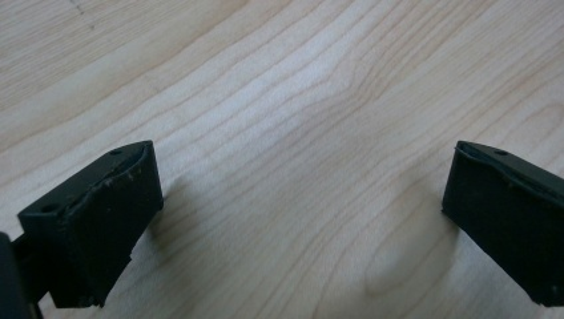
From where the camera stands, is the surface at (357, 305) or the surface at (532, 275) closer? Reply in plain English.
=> The surface at (532, 275) is in front.
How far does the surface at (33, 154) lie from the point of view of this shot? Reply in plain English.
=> 10.0 cm.
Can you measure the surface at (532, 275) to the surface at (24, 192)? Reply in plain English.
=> I'd say 14.4 cm.
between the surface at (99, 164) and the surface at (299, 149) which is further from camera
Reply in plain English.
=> The farther one is the surface at (299, 149).
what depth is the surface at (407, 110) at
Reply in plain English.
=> Maybe 10.8 cm.
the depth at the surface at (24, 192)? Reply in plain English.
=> Looks like 9.5 cm.
